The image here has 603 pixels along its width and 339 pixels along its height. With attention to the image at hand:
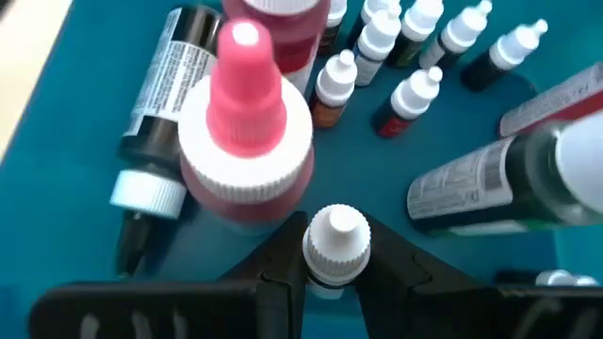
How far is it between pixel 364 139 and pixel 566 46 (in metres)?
0.133

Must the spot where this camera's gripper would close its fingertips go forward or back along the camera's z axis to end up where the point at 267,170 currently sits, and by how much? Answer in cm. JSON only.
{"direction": "back", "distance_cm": 3.7}

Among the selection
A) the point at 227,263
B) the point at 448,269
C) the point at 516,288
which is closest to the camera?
the point at 516,288

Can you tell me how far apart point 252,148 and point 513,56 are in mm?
163

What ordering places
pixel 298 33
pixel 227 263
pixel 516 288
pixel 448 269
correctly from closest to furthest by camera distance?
pixel 516 288, pixel 448 269, pixel 298 33, pixel 227 263

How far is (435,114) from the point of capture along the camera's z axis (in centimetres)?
17.9

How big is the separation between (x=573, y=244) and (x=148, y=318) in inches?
8.44

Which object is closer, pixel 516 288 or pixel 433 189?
pixel 516 288

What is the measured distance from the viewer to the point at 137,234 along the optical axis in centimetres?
11.2

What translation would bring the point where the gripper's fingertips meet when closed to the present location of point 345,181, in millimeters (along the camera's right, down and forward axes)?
(11, -15, 48)

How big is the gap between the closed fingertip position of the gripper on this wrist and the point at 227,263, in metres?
0.058

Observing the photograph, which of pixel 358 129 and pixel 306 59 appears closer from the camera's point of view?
pixel 306 59

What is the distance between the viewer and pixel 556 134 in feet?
0.324

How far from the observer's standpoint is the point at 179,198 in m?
0.115

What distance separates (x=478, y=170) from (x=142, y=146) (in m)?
0.125

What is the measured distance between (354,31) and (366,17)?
1.3cm

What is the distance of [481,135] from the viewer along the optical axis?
0.594 feet

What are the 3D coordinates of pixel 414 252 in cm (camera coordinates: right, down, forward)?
(2.6, 1.9, 7.1)

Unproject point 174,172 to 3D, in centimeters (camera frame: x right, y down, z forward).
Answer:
(-4.8, 0.0, 11.4)

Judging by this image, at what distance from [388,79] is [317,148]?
6.3 centimetres

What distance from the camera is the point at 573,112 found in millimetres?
144

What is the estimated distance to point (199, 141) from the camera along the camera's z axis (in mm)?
73

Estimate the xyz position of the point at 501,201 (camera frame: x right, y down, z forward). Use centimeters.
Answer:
(7.0, 1.0, 10.7)

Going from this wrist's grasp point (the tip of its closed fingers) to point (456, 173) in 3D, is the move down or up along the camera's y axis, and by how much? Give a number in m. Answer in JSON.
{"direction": "up", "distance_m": 0.019}

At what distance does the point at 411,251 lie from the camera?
0.072 metres

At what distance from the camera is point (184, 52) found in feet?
0.386

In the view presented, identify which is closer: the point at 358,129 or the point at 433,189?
the point at 433,189
